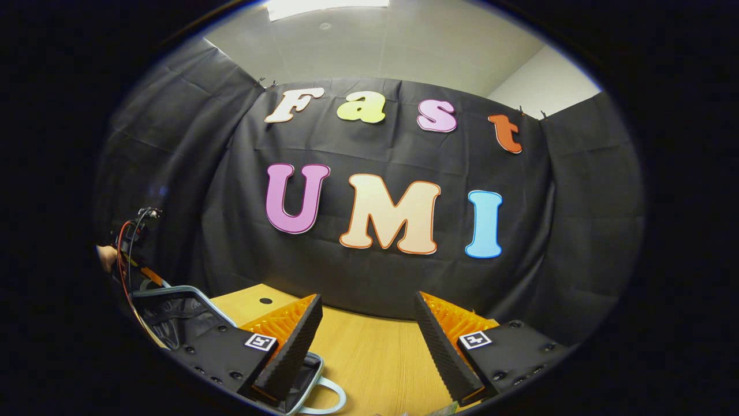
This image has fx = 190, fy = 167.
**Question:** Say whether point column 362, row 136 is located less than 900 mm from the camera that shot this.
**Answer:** yep

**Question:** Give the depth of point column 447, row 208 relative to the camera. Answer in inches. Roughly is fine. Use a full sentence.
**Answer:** In this image, the depth of point column 447, row 208 is roughly 26 in.

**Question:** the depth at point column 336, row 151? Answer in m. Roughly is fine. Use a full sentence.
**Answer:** From where the picture was taken, point column 336, row 151 is about 0.71 m away.

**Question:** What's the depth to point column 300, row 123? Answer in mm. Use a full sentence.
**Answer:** Measured from the camera, point column 300, row 123 is 752 mm away.

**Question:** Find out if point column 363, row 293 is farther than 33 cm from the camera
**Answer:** yep

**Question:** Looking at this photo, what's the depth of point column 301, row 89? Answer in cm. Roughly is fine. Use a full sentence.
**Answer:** Point column 301, row 89 has a depth from the camera of 81 cm.

